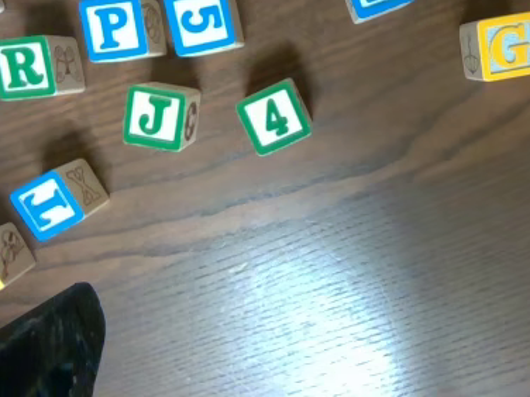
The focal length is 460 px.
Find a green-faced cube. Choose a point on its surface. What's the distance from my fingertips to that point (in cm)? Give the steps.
Where the fingertips would meet: at (318, 309), depth ≈ 9.5 cm
Green-faced cube: at (37, 65), depth ≈ 22.5 cm
Ahead = object depth − fingertip depth = 22.5 − 9.5 = 13.0 cm
Right of the fingertips ≈ -14.0 cm
Down from the fingertips ≈ -7.3 cm
Total distance = √(ahead² + right² + down²) = √(13.0² + (-14.0)² + (-7.3)²) = 20.5 cm
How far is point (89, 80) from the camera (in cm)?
25.7
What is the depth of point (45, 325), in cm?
7.7
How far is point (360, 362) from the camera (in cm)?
28.8
